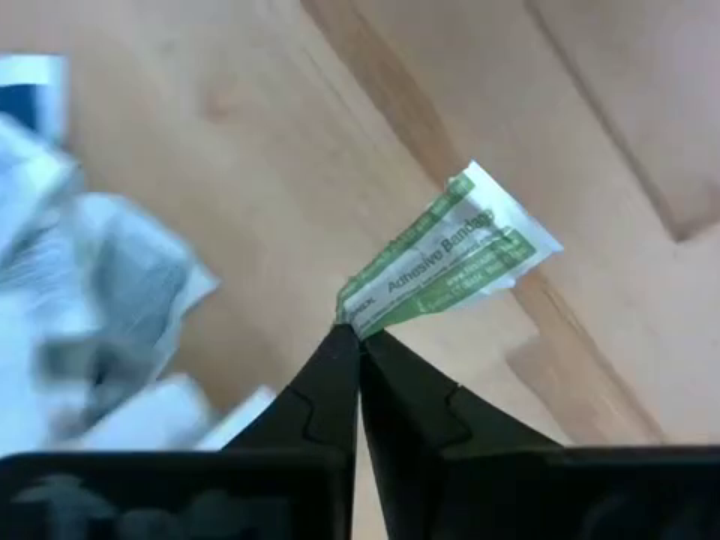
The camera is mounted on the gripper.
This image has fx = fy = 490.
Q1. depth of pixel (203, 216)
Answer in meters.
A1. 0.134 meters.

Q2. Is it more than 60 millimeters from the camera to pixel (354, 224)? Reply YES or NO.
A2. YES.

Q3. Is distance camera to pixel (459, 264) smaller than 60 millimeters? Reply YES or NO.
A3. NO.

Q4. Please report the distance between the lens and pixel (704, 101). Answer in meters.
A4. 0.125 meters.

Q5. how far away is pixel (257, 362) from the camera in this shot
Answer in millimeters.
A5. 148 millimeters.

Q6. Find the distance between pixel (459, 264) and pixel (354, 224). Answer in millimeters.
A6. 47 millimeters.

